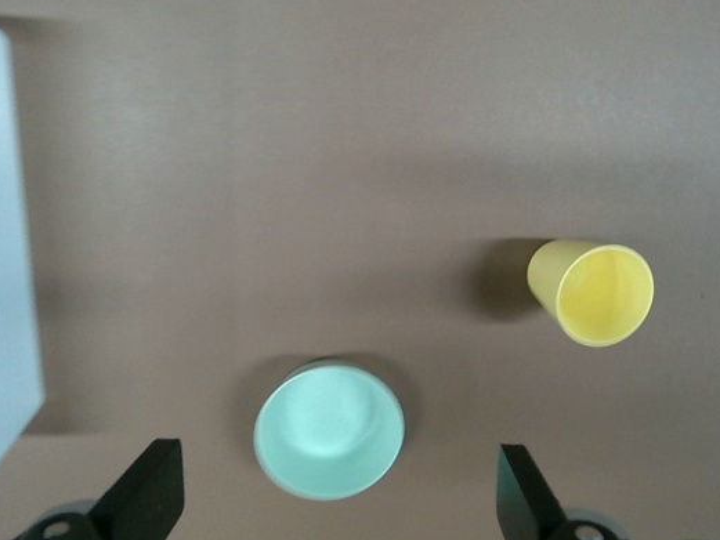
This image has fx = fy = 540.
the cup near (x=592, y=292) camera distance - 436 mm
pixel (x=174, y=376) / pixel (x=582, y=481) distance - 393 mm
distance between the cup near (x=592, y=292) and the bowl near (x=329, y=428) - 254 mm
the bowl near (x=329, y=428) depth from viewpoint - 475 mm
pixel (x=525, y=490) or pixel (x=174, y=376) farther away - Pixel (x=174, y=376)
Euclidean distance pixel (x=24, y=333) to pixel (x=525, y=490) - 424 mm
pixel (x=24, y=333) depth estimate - 422 mm
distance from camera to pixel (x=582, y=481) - 510 mm
